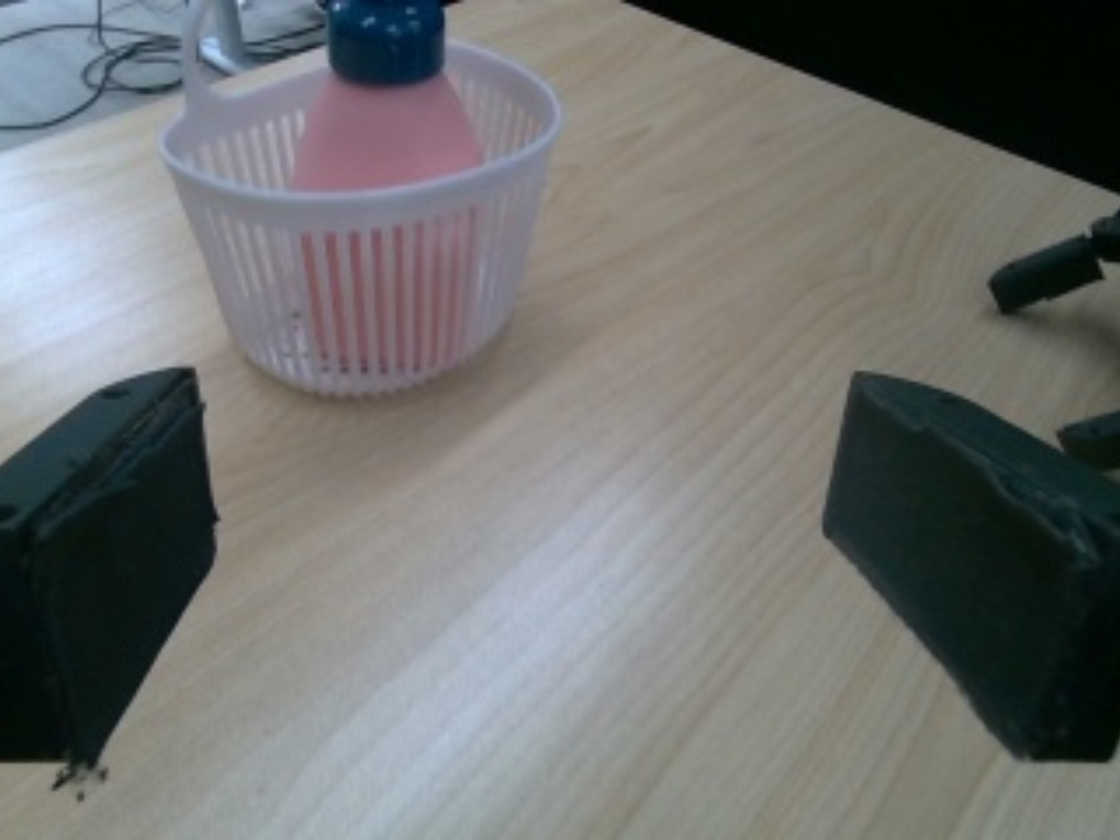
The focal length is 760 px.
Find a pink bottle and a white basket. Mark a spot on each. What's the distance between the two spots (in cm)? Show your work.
Pink bottle: pixel (386, 131), depth ≈ 24.0 cm
White basket: pixel (365, 278), depth ≈ 25.3 cm
Gap in the image plane ≈ 4.5 cm
Depth gap = 25.3 - 24.0 = 1.3 cm
Total distance = √(gap in the image plane² + depth gap²) = √(4.5² + 1.3²) = 4.7 cm
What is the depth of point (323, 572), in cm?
25.3
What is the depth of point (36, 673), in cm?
6.8
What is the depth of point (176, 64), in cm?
186.3
